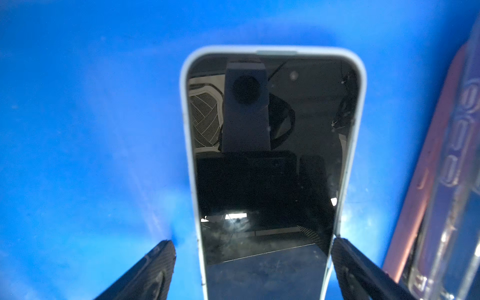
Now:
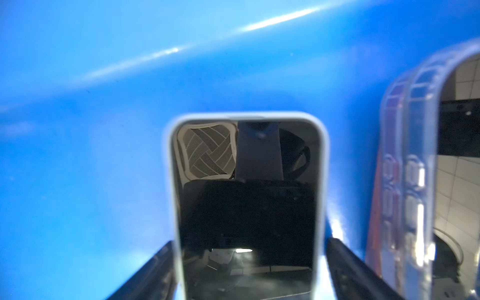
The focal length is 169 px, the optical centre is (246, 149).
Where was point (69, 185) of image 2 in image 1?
[98, 119]
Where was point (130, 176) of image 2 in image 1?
[171, 111]
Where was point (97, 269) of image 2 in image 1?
[131, 214]
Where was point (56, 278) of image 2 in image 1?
[86, 224]
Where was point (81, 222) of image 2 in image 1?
[113, 163]
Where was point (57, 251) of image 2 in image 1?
[86, 195]
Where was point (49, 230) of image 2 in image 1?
[75, 172]
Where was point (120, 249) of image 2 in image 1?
[157, 194]
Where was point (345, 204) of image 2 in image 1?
[400, 147]
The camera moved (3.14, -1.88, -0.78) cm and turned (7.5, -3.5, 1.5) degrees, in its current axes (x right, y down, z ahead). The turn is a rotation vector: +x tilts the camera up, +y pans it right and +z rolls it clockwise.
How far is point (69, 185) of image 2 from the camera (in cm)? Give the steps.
Same point in image 1: (98, 119)
Lens distortion: small
Corrected for the turn = (98, 119) rotated by (-7.5, 3.5, -1.5) degrees = (117, 146)
Disparity in x = 117 - 69 = 48 px
Pixels from centre = 117 - 246 = -129 px
Depth = (focal length * move right - pixels from centre * move ahead) / disparity = (169 * 3.14 - (-129) * (-0.78)) / 48 = (530.66 - 100.62) / 48 = 430.04 / 48 = 9.0 cm
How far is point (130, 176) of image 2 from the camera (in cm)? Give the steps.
Same point in image 1: (171, 111)
Lens distortion: small
Corrected for the turn = (171, 111) rotated by (-7.5, 3.5, -1.5) degrees = (184, 136)
Disparity in x = 184 - 130 = 54 px
Pixels from centre = 184 - 246 = -62 px
Depth = (focal length * move right - pixels from centre * move ahead) / disparity = (169 * 3.14 - (-62) * (-0.78)) / 54 = (530.66 - 48.36) / 54 = 482.3 / 54 = 8.9 cm
